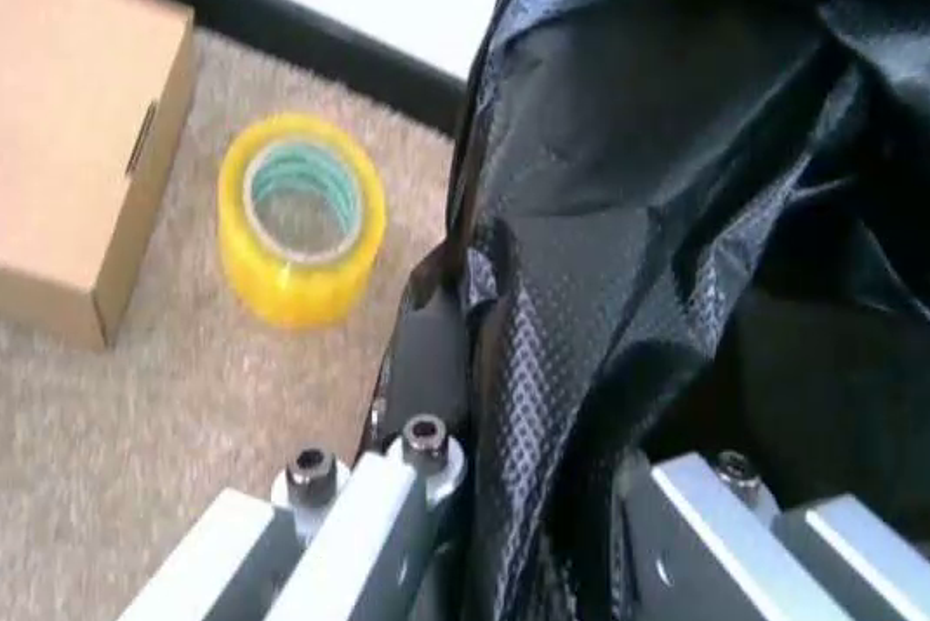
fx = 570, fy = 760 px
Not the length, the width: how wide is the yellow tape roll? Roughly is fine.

About 114 mm

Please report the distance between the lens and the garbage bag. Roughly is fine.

About 116 mm

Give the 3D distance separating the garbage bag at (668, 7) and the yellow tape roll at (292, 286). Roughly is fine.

About 298 mm

